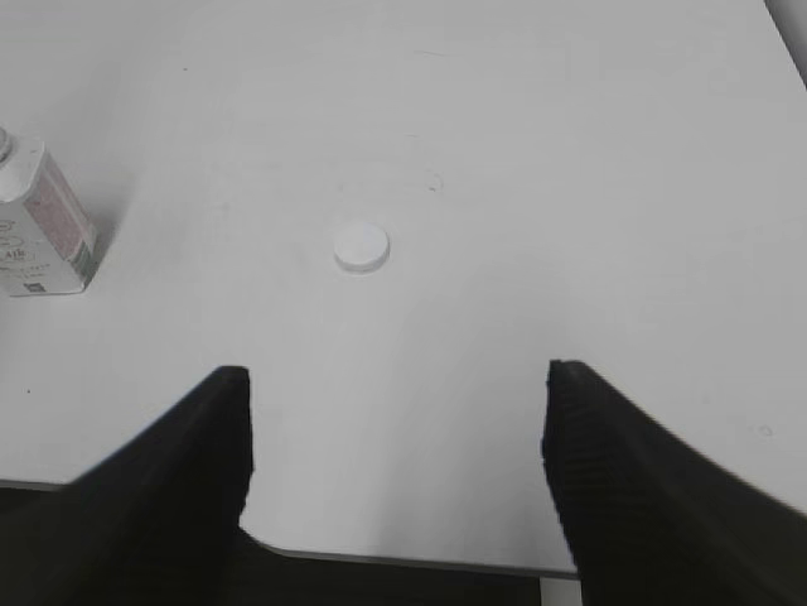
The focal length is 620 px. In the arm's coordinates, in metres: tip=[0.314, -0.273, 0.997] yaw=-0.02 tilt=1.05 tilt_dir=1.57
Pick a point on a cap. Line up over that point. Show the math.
Cap: pixel (361, 246)
Spot straight below the gripper: (404, 601)
Gap right in the picture ≈ -0.027 m
Gap up in the picture ≈ 0.221 m
Picture right, in the arm's axes = (cos(yaw), sin(yaw)) = (cos(-0.02), sin(-0.02)) = (1.000, -0.020)
Picture up, in the arm's axes = (-sin(yaw), cos(yaw)) = (0.020, 1.000)
Move = gap right · picture right + gap up · picture up = -0.027 · (1.000, -0.020) + 0.221 · (0.020, 1.000) = (-0.023, 0.222) m
New position = tip + move = (0.314, -0.273) + (-0.023, 0.222) = (0.291, -0.051) m
Length of the move = √((-0.023)² + 0.222²) = 0.223 m
Lined up before the move (within 0.02 m)? 0.223 ≥ 0.02, so no
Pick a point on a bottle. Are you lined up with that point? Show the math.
Bottle: pixel (38, 222)
Spot straight below the gripper: (404, 601)
Gap right in the picture ≈ -0.210 m
Gap up in the picture ≈ 0.191 m
Picture right, in the arm's axes = (cos(yaw), sin(yaw)) = (cos(-0.02), sin(-0.02)) = (1.000, -0.020)
Picture up, in the arm's axes = (-sin(yaw), cos(yaw)) = (0.020, 1.000)
Move = gap right · picture right + gap up · picture up = -0.210 · (1.000, -0.020) + 0.191 · (0.020, 1.000) = (-0.206, 0.195) m
New position = tip + move = (0.314, -0.273) + (-0.206, 0.195) = (0.108, -0.078) m
Length of the move = √((-0.206)² + 0.195²) = 0.284 m
Lined up (within 0.02 m)? 0.284 ≥ 0.02, so no
